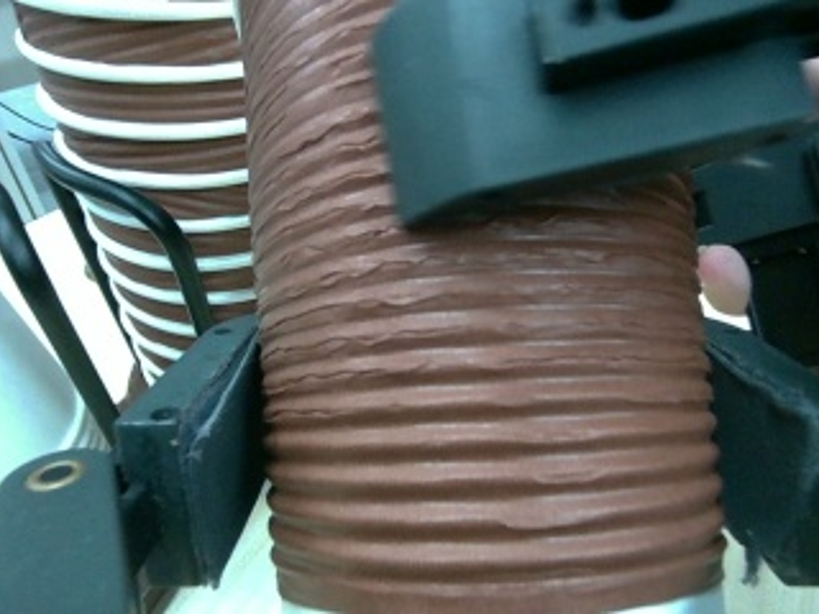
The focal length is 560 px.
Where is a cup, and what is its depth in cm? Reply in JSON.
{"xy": [485, 423], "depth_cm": 5.9}
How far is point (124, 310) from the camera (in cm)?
20.0
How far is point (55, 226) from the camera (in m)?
0.360
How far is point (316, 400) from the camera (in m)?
0.068
